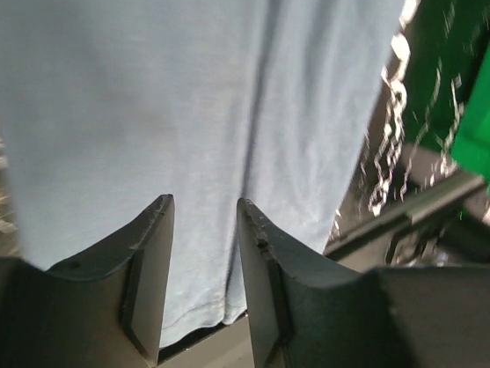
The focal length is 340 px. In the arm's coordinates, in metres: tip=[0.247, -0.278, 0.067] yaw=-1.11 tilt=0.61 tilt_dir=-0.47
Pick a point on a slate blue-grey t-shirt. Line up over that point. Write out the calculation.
Slate blue-grey t-shirt: pixel (205, 75)
Spot straight below the gripper: (157, 150)
Gap right in the image: about 0.029 m
Gap up in the image: about 0.039 m
Image right, in the arm's axes = (cos(yaw), sin(yaw)) = (cos(-1.11), sin(-1.11)) = (0.445, -0.896)
Image up, in the arm's axes = (-sin(yaw), cos(yaw)) = (0.896, 0.445)
Move = gap right * image right + gap up * image up = 0.029 * (0.445, -0.896) + 0.039 * (0.896, 0.445) = (0.048, -0.009) m
New position = tip + move = (0.247, -0.278) + (0.048, -0.009) = (0.295, -0.287) m
Length of the move = sqrt(0.048^2 + (-0.009)^2) = 0.049 m
Lined up before the move (within 0.02 m)? 0.049 >= 0.02, so no
